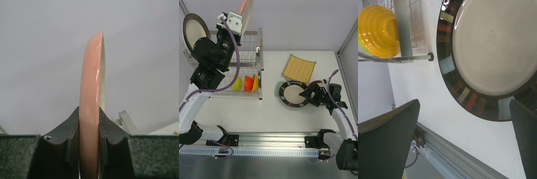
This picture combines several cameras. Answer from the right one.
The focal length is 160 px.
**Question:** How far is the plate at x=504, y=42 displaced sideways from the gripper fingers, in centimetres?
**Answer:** 5.3 centimeters to the right.

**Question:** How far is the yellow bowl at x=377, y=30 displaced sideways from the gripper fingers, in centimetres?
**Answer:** 19.5 centimeters to the left.

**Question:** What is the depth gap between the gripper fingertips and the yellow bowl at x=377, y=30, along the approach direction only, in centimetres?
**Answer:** 23.4 centimeters.

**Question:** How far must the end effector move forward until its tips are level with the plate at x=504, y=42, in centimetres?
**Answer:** 8.9 centimeters.

